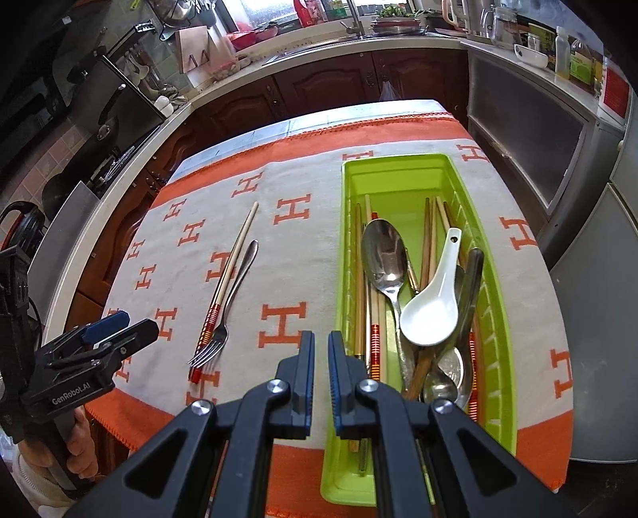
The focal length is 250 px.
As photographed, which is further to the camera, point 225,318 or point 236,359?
point 225,318

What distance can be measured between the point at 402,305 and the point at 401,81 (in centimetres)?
90.8

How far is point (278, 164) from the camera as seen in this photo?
0.361 metres

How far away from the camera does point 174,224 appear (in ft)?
1.223

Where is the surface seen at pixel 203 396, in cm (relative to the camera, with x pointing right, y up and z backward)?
(-11.5, -12.1, -20.0)

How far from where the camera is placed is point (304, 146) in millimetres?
371

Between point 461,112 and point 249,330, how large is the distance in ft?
3.612

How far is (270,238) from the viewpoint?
0.918ft

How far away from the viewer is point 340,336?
0.117 metres

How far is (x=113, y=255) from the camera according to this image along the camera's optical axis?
1.444 ft

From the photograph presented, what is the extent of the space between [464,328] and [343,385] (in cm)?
12.3

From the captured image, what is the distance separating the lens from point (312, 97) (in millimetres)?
743

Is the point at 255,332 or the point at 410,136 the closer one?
the point at 255,332

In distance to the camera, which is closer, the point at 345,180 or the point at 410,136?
the point at 345,180

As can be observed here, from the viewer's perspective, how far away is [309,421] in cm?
6.7

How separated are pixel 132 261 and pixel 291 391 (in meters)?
0.459

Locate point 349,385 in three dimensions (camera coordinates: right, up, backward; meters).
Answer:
(0.011, -0.040, -0.081)
